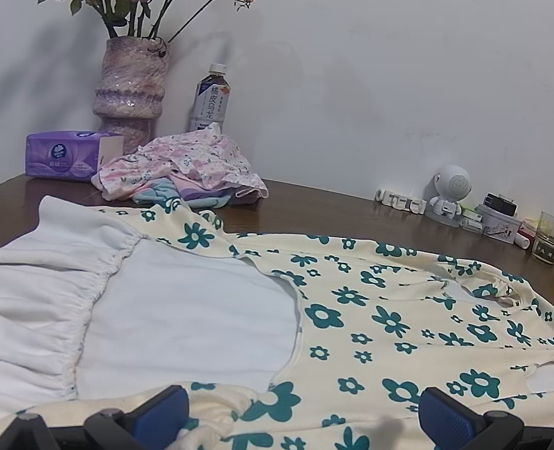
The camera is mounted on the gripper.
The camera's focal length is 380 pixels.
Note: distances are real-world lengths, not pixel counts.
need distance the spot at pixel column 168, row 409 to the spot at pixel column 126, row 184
38.2 centimetres.
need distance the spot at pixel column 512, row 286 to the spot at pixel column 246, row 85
60.7 centimetres.
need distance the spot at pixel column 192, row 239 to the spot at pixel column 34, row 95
66.1 centimetres.
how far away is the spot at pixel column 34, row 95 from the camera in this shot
68.3 centimetres.
